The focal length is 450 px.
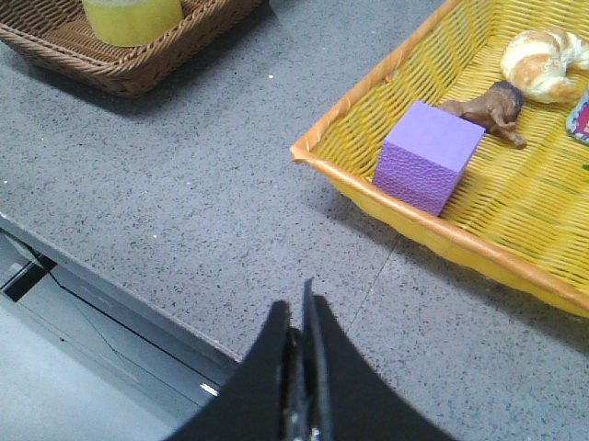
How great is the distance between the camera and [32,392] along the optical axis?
108.0 cm

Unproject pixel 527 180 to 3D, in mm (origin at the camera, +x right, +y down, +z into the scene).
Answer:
(208, -26, 403)

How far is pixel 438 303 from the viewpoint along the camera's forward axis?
33.8 cm

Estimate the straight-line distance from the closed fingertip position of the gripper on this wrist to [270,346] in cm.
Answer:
3.0

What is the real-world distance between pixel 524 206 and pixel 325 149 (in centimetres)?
17.6

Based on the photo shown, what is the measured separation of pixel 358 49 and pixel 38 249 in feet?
1.345

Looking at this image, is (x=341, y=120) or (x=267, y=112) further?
(x=267, y=112)

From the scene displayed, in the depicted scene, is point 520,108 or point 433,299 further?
point 520,108

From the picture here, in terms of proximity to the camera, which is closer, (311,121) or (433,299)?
(433,299)

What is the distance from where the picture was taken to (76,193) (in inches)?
16.22

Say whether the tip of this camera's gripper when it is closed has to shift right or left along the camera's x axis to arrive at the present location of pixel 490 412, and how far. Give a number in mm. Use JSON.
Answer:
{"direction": "right", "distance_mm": 123}

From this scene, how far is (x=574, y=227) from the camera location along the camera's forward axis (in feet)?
1.207

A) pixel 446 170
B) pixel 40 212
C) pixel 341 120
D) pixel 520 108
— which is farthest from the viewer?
pixel 520 108

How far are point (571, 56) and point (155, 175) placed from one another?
43.1cm

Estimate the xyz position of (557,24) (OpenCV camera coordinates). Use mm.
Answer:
(293, -205, 503)

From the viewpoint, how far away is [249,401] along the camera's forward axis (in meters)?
0.071

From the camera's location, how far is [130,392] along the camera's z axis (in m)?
1.071

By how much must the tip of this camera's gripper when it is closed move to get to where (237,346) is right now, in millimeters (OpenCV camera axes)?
(-41, 64, 202)

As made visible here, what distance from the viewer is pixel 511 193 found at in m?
0.392

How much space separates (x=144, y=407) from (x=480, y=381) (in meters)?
0.943

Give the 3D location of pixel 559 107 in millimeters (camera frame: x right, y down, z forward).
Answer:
(269, -103, 460)

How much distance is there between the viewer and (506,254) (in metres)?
0.277

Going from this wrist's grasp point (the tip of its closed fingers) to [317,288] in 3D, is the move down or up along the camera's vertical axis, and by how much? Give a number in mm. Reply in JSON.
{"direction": "down", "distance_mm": 28}

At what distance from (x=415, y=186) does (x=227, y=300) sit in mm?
168

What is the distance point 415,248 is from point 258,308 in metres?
0.136

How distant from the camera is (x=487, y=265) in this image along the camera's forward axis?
0.298 meters

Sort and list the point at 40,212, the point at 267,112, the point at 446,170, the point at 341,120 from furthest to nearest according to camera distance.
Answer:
the point at 267,112 → the point at 40,212 → the point at 341,120 → the point at 446,170
